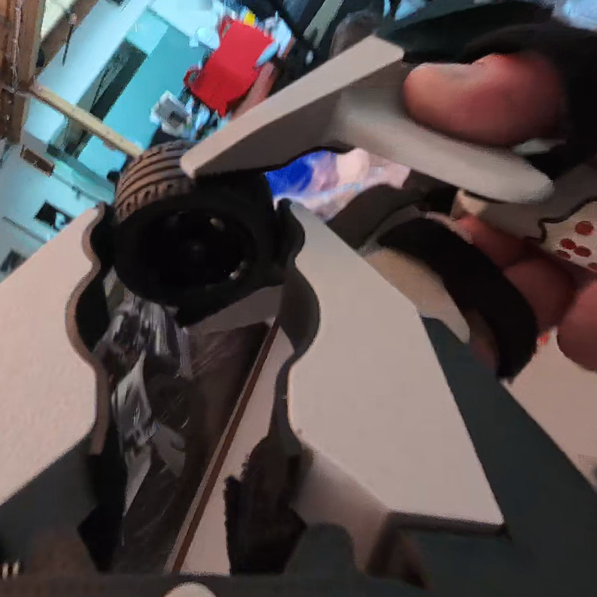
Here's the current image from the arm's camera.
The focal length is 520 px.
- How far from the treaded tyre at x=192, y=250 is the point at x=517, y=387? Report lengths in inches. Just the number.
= 10.7
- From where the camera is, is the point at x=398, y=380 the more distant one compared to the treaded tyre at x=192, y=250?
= no
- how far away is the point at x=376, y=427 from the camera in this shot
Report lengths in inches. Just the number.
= 3.1
